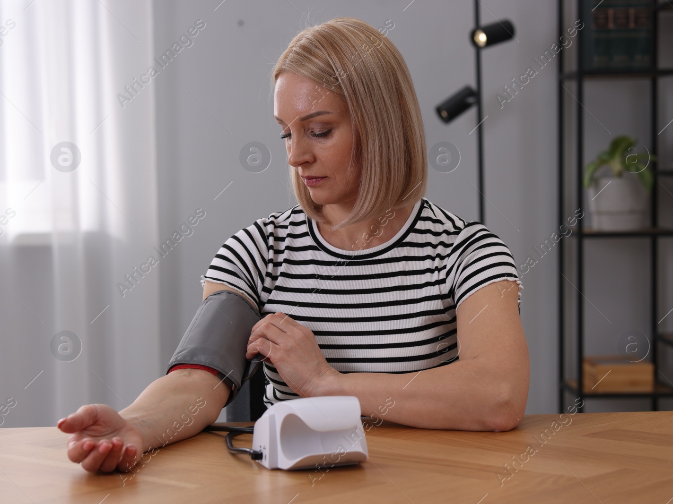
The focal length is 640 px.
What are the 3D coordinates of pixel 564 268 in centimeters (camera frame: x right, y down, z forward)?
(94, 7, 260)

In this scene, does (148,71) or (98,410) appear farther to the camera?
(148,71)

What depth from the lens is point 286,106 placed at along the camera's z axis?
115cm

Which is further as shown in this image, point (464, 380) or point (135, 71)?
point (135, 71)

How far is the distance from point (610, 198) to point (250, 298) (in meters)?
1.73

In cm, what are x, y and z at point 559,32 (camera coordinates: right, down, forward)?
(89, -88, 252)

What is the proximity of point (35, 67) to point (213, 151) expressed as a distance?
2.23ft

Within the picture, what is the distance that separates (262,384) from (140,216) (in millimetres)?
1239

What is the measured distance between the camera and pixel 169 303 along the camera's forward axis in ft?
8.17

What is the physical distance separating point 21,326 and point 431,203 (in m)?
1.65

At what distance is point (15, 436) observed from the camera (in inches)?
37.5

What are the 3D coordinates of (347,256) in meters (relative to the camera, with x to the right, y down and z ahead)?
(0.02, 0.01, 1.28)

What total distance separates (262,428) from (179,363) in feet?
1.00

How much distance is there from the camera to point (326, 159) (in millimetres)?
1170

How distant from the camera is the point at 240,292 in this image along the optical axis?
1234 millimetres

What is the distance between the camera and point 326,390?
1031 millimetres

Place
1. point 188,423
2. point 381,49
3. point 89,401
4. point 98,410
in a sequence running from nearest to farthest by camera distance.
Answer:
point 98,410 → point 188,423 → point 381,49 → point 89,401

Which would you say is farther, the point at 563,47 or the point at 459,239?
the point at 563,47

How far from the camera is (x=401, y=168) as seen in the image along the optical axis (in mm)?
1222

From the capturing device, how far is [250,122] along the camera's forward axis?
2494mm

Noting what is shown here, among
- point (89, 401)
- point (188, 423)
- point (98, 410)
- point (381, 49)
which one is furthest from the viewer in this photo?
point (89, 401)

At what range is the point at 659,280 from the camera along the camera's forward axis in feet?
8.58

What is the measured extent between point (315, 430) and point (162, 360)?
6.13 feet
